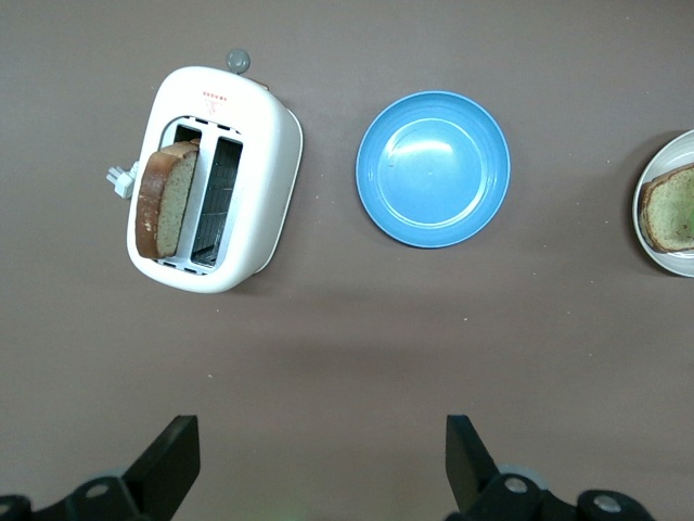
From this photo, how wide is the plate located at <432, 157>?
19.8 centimeters.
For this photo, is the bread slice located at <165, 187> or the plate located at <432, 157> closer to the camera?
The bread slice.
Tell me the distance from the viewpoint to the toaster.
40.4 centimeters.
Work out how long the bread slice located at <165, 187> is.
10.6 centimeters.
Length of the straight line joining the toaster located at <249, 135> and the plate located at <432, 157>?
25.4 centimeters.
